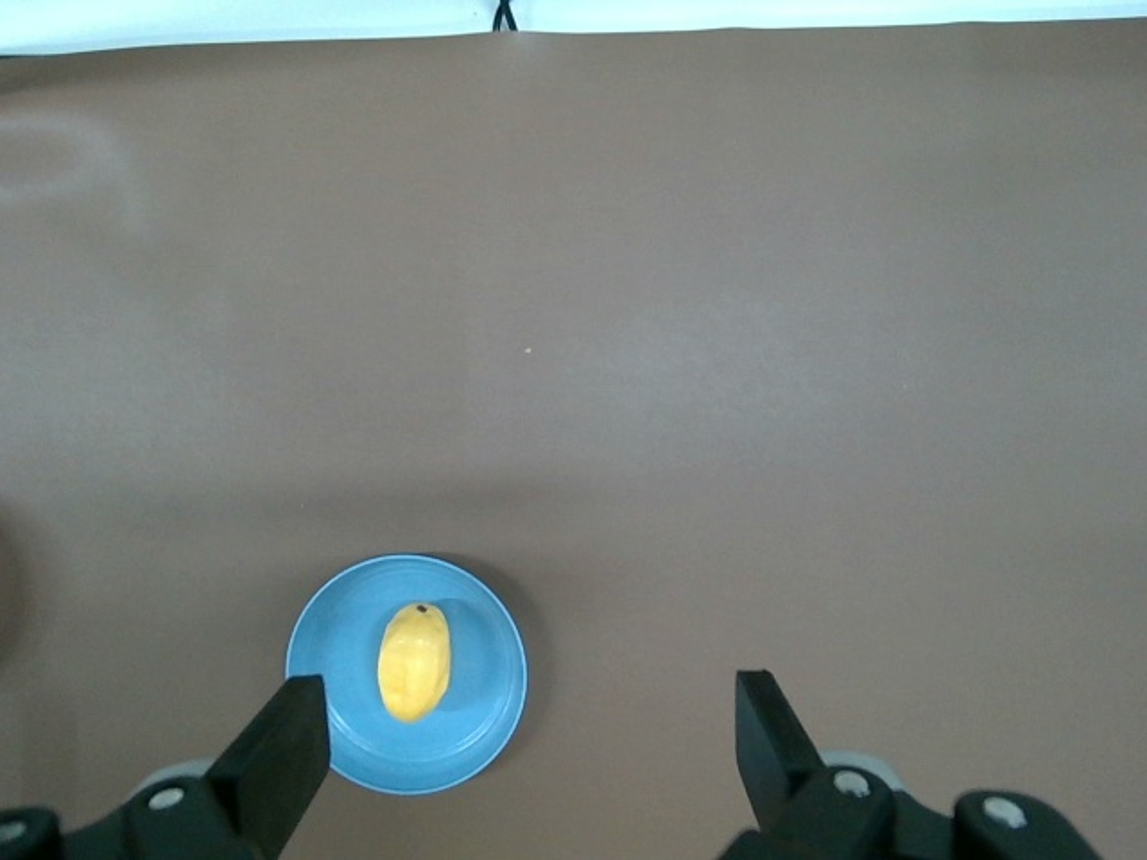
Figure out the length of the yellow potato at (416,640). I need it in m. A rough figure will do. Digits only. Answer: 0.09
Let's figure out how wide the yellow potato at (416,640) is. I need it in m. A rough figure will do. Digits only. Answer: 0.05
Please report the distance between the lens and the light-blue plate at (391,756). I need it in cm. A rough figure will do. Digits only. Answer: 58
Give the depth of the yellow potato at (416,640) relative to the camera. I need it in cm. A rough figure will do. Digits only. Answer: 52
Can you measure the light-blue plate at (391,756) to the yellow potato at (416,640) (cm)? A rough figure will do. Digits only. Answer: 13
